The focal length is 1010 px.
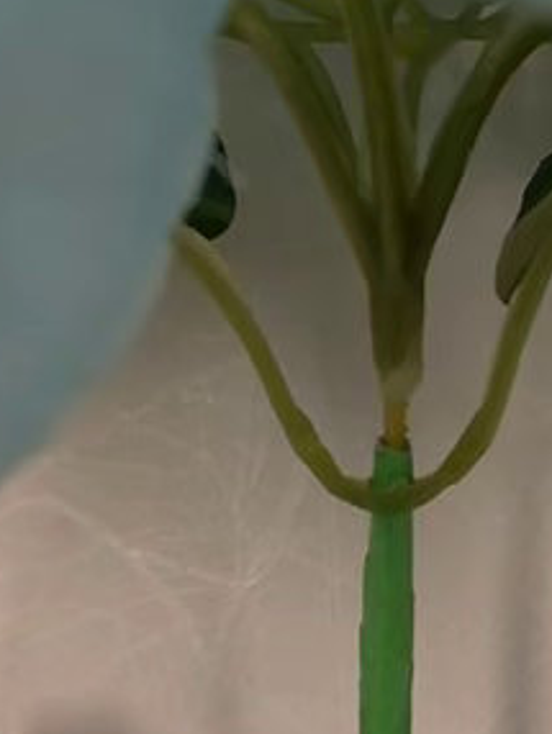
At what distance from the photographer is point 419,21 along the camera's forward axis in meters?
0.12

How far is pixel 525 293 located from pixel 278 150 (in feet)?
0.11

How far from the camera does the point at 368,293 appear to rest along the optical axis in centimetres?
11.5

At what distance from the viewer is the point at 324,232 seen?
0.383ft

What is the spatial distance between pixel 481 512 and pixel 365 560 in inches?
0.55

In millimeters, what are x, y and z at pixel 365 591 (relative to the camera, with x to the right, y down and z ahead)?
(10, 25, 114)

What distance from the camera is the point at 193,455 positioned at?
0.12m

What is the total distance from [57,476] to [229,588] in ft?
0.08

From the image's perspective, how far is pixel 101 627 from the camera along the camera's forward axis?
12.0 centimetres

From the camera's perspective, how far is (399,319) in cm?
11.5

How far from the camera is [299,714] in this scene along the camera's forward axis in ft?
0.38

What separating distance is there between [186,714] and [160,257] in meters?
0.05

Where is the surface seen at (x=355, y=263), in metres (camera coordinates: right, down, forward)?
(0.009, -0.012, 0.116)

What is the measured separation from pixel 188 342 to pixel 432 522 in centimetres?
3.5

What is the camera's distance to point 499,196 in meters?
0.11

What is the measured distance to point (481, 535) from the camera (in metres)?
0.11

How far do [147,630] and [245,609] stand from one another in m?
0.01

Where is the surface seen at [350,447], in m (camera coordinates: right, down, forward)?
(0.009, 0.009, 0.115)
